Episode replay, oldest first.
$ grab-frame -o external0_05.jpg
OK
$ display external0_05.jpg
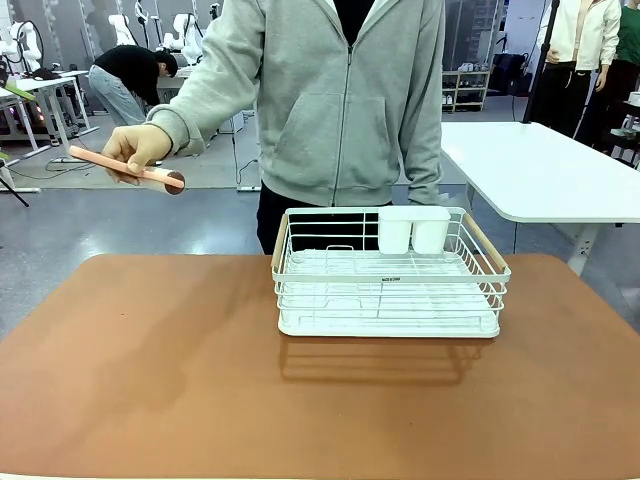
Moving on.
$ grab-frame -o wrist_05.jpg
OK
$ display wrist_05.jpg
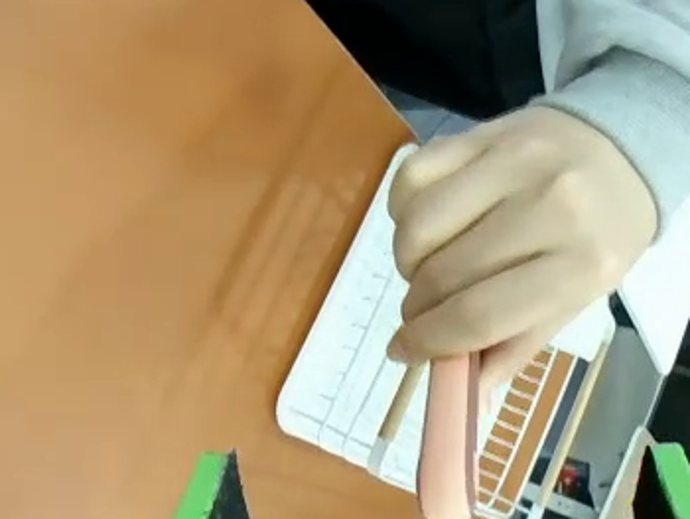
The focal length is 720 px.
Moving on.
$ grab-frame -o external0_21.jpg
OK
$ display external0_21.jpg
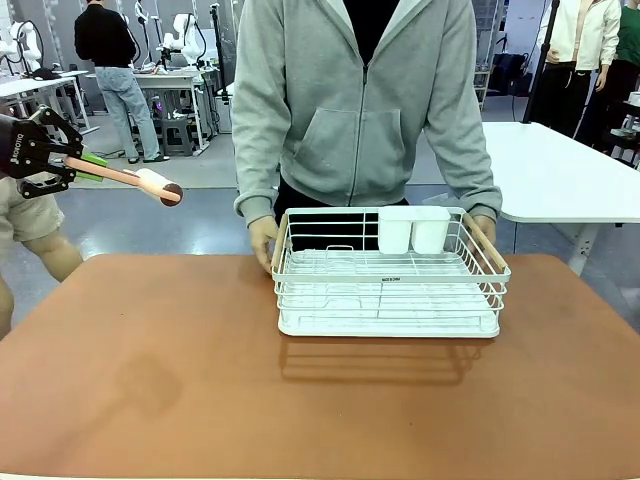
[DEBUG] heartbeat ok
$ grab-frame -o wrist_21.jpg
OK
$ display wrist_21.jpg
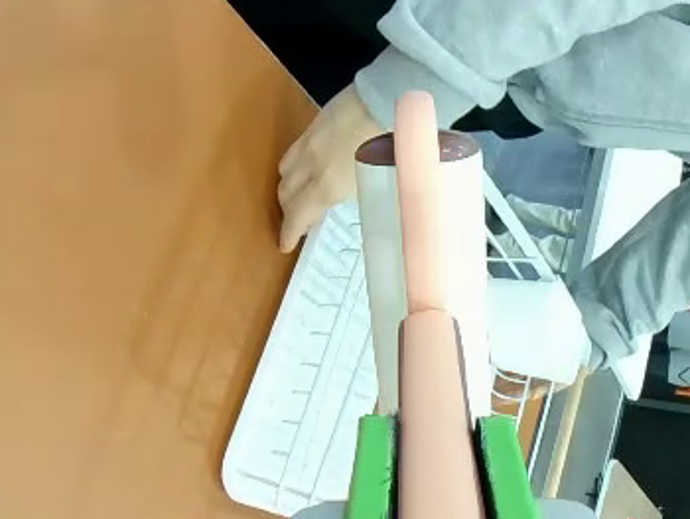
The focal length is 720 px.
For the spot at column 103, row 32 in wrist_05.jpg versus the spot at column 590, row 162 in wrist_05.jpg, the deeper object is the spot at column 103, row 32 in wrist_05.jpg.
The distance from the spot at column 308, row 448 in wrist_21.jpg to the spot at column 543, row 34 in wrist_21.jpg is 38.4 cm.
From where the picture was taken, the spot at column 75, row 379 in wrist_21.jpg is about 43.0 cm away.
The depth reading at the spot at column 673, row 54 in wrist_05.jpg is 32.1 cm.
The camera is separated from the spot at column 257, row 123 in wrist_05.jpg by 57.7 cm.
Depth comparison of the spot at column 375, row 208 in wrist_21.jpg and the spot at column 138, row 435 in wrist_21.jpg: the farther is the spot at column 138, row 435 in wrist_21.jpg.
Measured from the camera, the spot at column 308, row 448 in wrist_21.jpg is 59.9 cm away.
